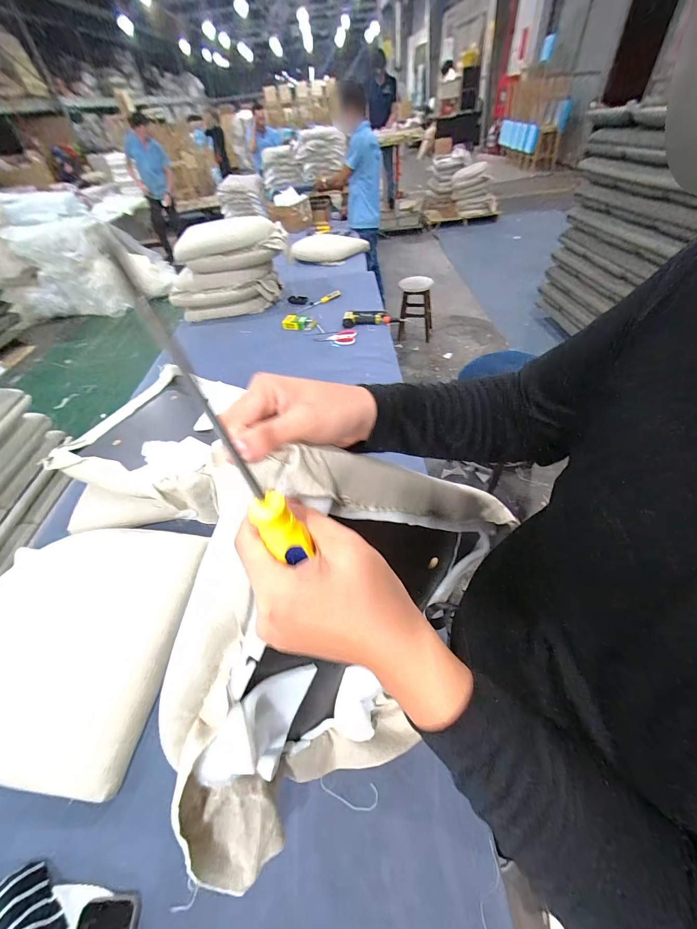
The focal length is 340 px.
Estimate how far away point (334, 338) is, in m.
1.512
